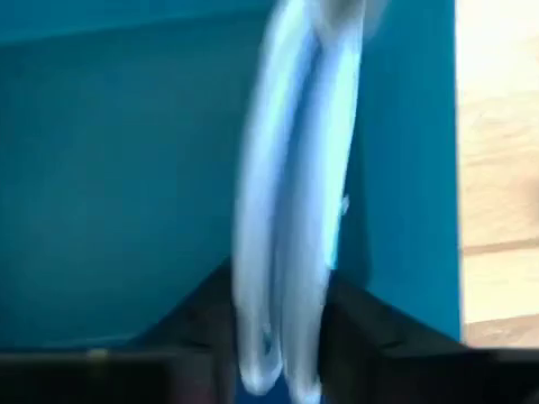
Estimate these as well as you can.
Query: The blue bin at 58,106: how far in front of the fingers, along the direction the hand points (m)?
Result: 0.111 meters from the fingertips.
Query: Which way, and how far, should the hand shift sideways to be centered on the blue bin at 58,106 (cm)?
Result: 10.8 centimeters left.
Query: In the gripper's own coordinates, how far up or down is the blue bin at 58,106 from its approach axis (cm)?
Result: It's 3.9 centimeters up in the gripper's frame.
